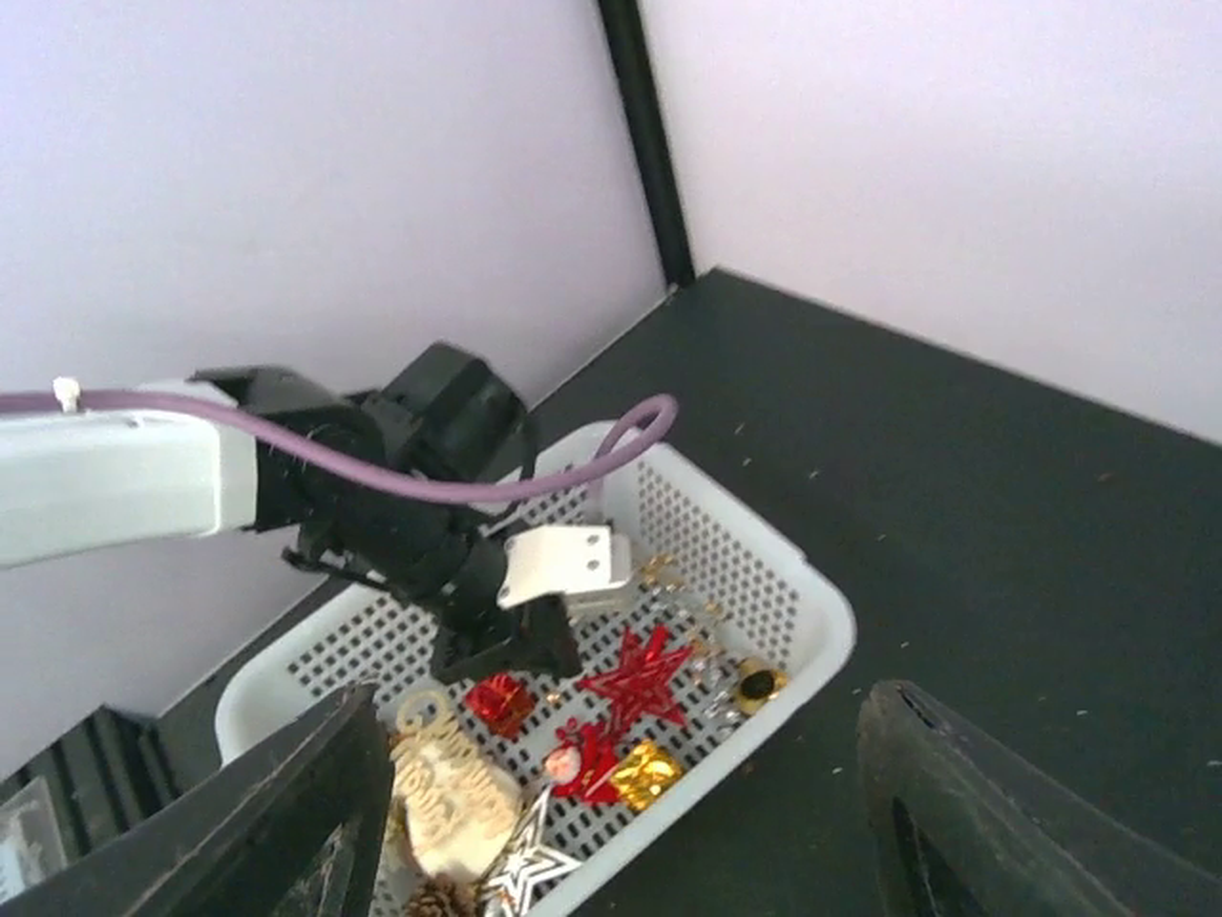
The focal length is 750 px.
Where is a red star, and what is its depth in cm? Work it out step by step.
Position in the image: (634, 686)
Endpoints: (626, 629), (645, 713)
Size in pixels = sqrt((645 - 626)^2 + (713 - 629)^2) = 86 px
Physical size: about 6.4 cm
Distance = focal length * physical size / size in pixels = 750 * 6.4 / 86 = 55.8 cm
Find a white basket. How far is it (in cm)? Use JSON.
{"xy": [791, 619], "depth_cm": 45.6}
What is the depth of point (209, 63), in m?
0.523
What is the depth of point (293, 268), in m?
0.618
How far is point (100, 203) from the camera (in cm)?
51.1
